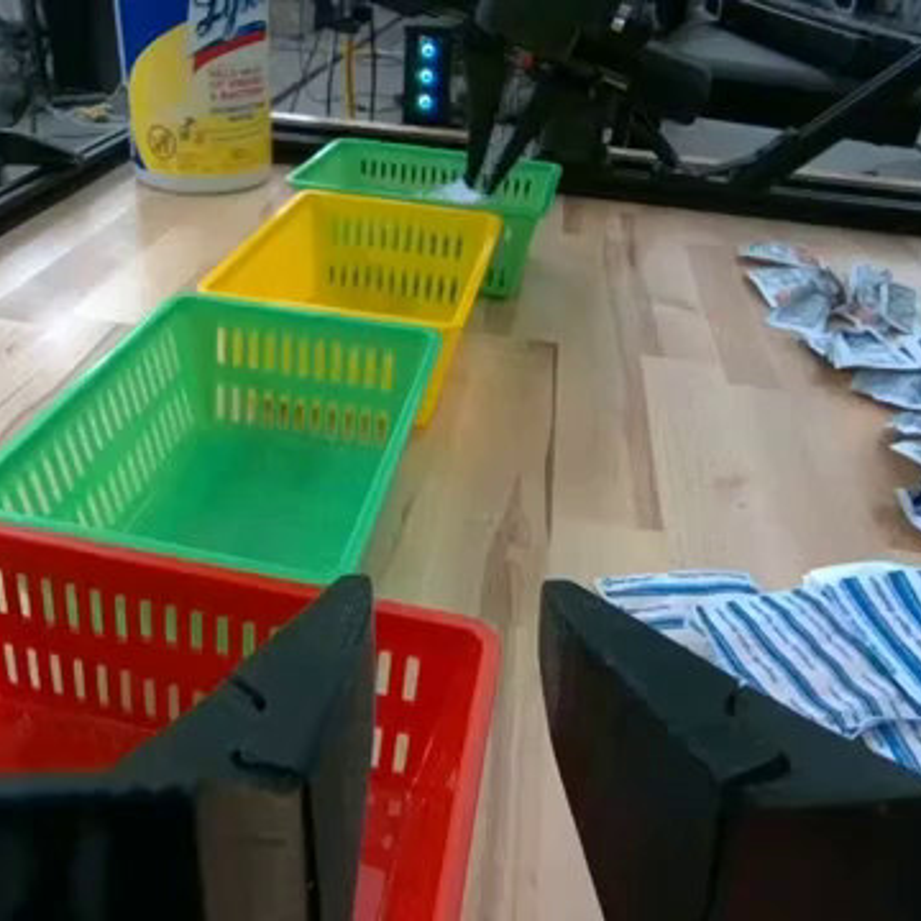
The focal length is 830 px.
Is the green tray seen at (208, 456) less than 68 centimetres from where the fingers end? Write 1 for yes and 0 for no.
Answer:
1
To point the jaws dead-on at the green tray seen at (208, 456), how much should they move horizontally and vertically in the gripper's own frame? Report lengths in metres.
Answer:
left by 0.091 metres, down by 0.065 metres
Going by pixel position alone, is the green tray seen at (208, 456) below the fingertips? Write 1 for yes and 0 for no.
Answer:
0
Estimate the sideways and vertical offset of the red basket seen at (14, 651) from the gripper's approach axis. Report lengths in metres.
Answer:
left by 0.124 metres, down by 0.081 metres
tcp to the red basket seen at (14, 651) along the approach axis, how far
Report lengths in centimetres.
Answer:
around 11.9 centimetres
